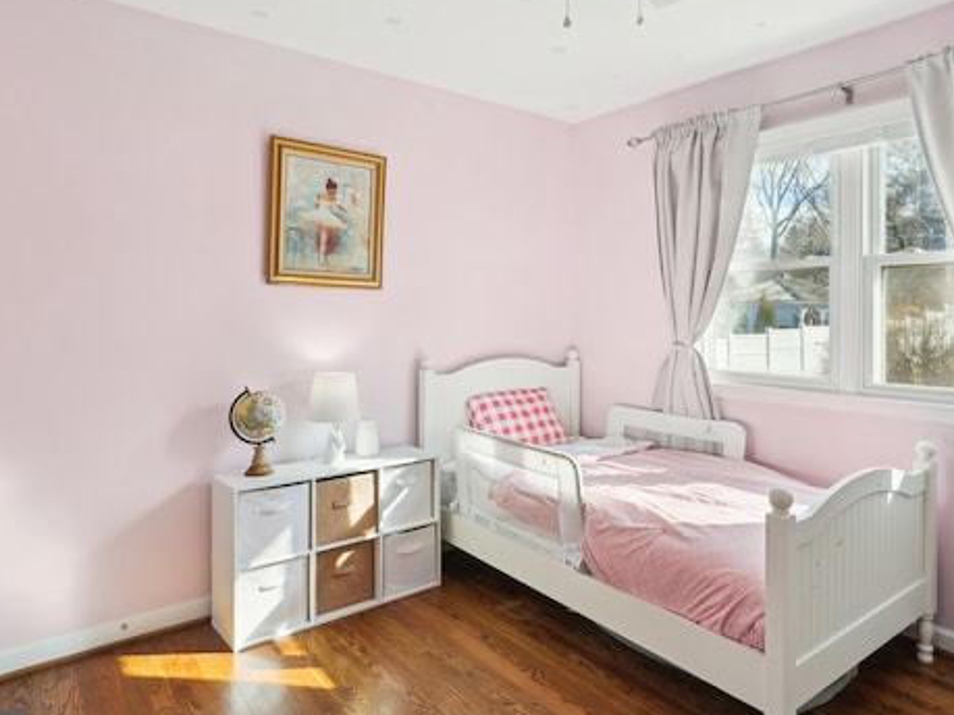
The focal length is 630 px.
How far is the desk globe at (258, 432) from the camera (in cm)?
256.2
